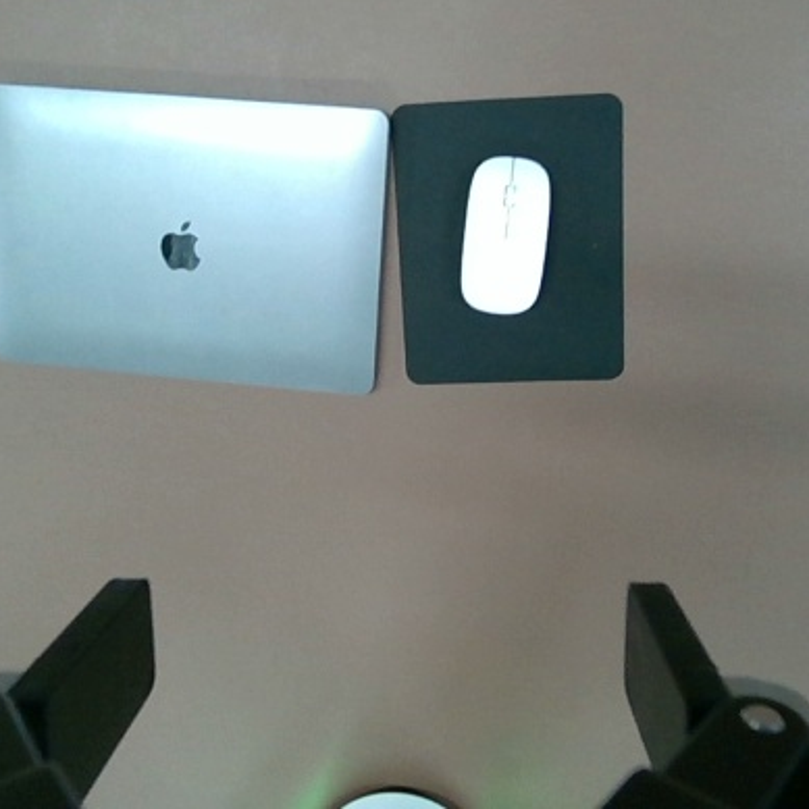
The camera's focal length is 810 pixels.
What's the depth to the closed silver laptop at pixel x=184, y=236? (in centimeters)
59.9 centimeters
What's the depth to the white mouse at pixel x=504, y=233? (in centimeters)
57.3 centimeters
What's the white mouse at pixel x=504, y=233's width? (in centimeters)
5.9 centimeters
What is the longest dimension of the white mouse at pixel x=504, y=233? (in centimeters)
11.3 centimeters
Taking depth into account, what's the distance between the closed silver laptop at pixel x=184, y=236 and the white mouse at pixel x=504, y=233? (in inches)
9.3 inches
